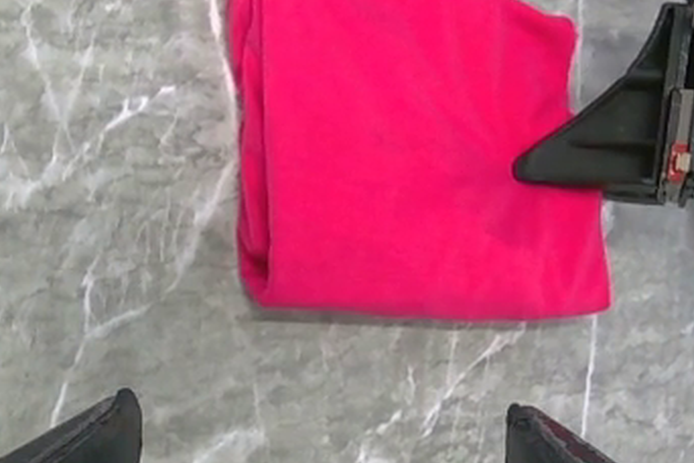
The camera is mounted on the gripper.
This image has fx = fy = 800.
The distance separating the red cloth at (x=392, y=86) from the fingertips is 303 millimetres.
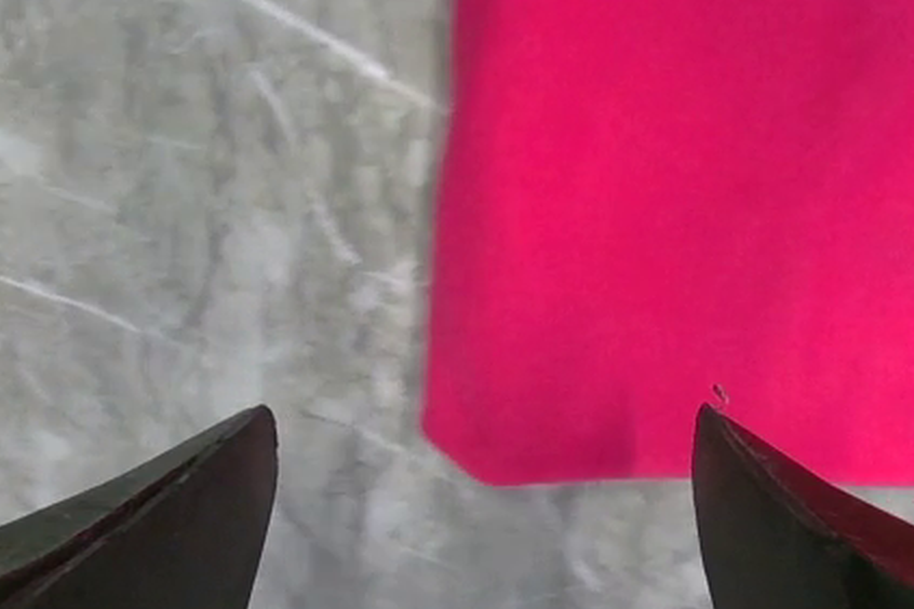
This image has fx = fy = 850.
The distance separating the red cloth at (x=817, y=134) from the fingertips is 100 millimetres.
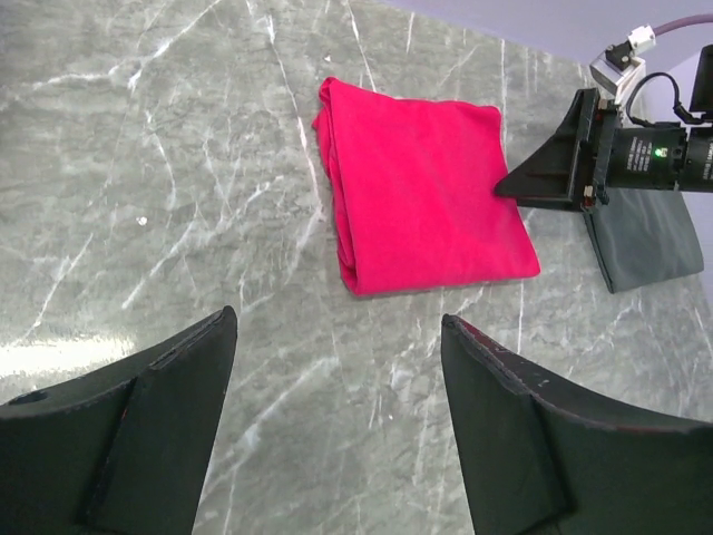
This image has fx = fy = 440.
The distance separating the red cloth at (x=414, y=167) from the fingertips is 301 millimetres.
